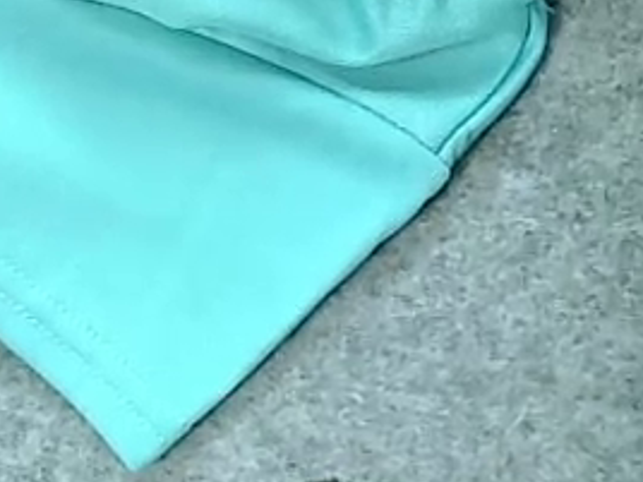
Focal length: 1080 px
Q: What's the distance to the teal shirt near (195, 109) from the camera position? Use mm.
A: Approximately 253 millimeters.
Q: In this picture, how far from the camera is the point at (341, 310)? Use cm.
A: I'd say 25.0 centimeters.
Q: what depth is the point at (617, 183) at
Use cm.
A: About 23.4 centimeters.
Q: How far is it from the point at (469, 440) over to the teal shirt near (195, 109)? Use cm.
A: My estimate is 9.8 centimeters.
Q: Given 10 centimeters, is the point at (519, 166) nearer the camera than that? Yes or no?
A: no
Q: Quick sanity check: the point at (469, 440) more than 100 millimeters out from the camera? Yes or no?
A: yes
